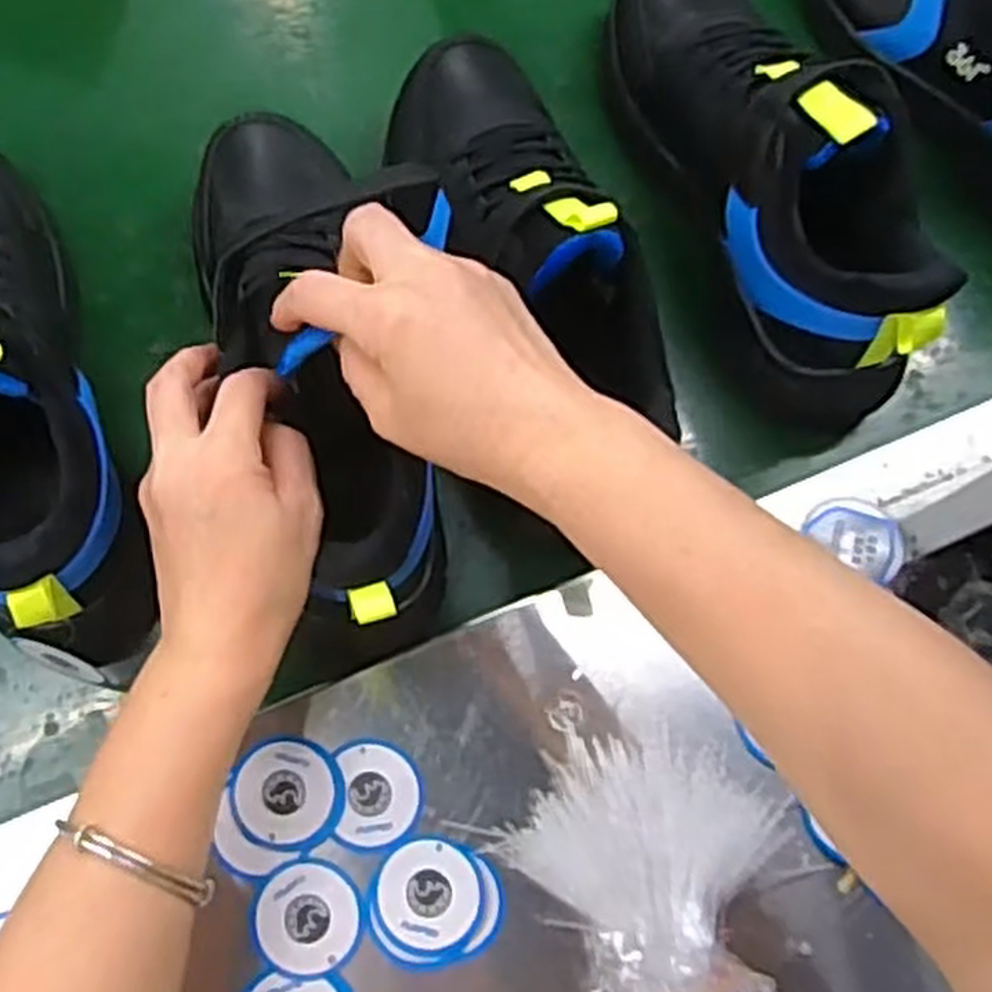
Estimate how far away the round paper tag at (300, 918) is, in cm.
43.3
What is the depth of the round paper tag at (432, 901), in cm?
43.6
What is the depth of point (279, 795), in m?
0.46
